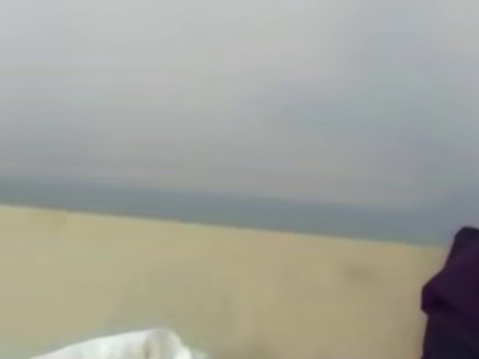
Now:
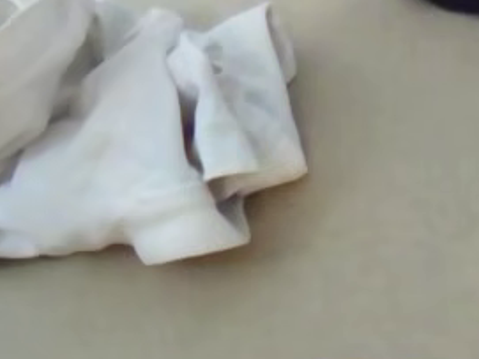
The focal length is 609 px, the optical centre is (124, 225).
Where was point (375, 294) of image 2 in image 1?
out of view
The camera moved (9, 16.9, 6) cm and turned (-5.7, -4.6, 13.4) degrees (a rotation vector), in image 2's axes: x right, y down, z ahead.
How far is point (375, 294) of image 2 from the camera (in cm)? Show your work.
Same point in image 1: out of view, so can't triangulate
Estimated depth: about 24.9 cm
